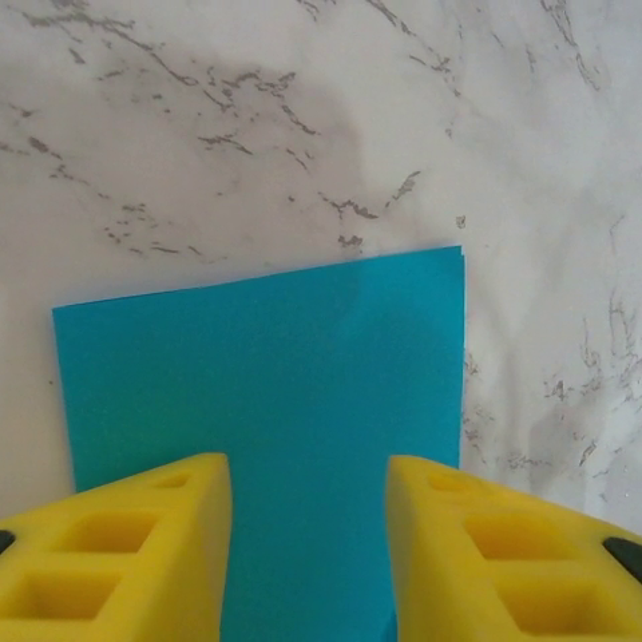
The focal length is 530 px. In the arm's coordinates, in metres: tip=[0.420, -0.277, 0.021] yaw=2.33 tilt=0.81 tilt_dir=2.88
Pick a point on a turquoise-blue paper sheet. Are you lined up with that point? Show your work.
Turquoise-blue paper sheet: at (314, 373)
Spot straight below the gripper: (277, 466)
Error right in the picture ≈ 0.009 m
Error up in the picture ≈ 0.017 m
Picture right, in the arm's axes = (cos(yaw), sin(yaw)) = (cos(2.33), sin(2.33)) = (-0.688, 0.725)
Picture up, in the arm's axes = (-sin(yaw), cos(yaw)) = (-0.725, -0.688)
Move = error right * picture right + error up * picture up = 0.009 * (-0.688, 0.725) + 0.017 * (-0.725, -0.688) = (-0.019, -0.005) m
Goal = tip + move = (0.420, -0.277) + (-0.019, -0.005) = (0.401, -0.282) m
Length of the move = sqrt((-0.019)^2 + (-0.005)^2) = 0.01965 m
Lined up (within 0.02 m)? 0.01965 < 0.02, so yes
